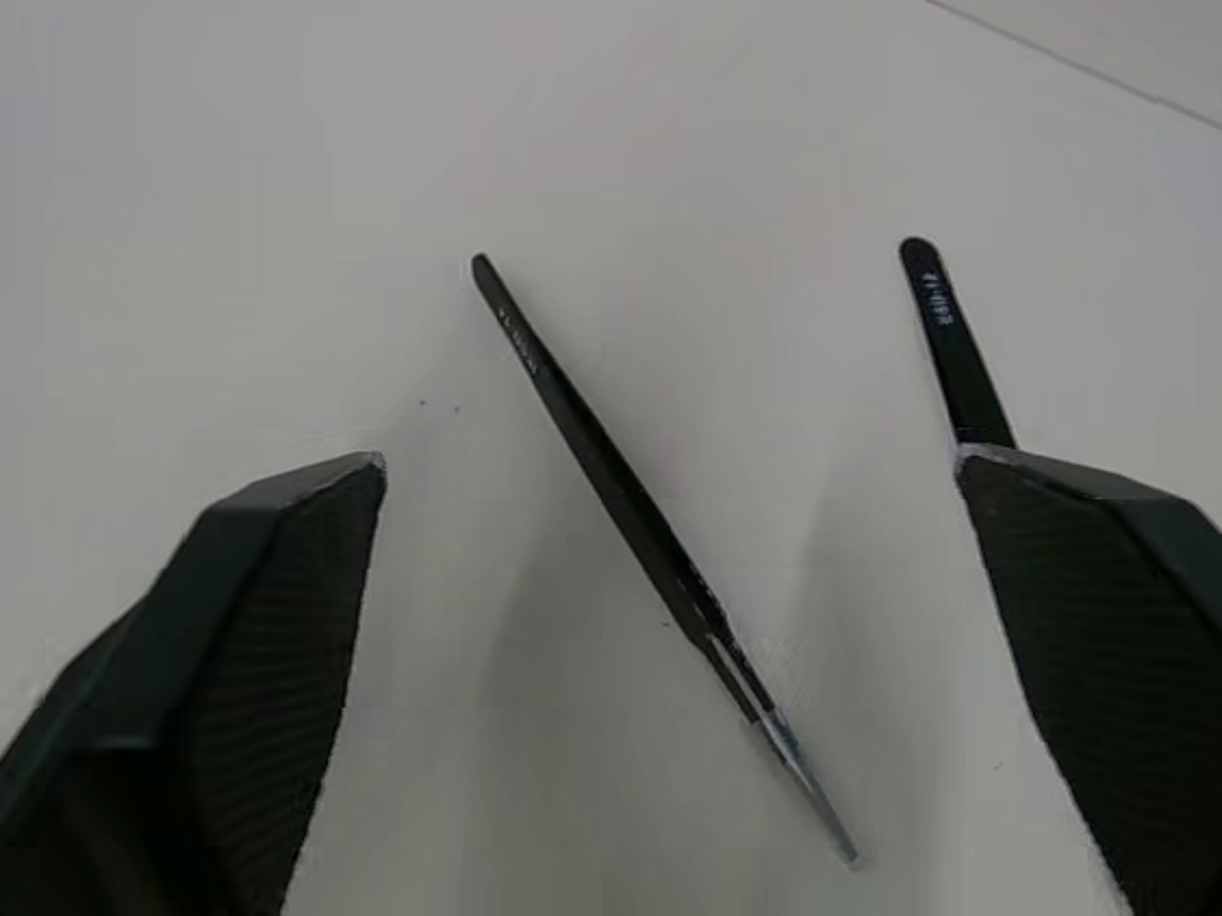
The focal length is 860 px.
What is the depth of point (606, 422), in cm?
13.7
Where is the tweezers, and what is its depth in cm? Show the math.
Pixel: (647, 528)
Opposite edges: (472, 260), (857, 859)
Size in pixels = sqrt((857 - 472)^2 + (859 - 260)^2) = 712 px
True size ≈ 10.7 cm
Depth = focal length * true size / size in pixels = 860 * 10.7 / 712 = 12.9 cm
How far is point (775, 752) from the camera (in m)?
0.116
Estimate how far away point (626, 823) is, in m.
0.109
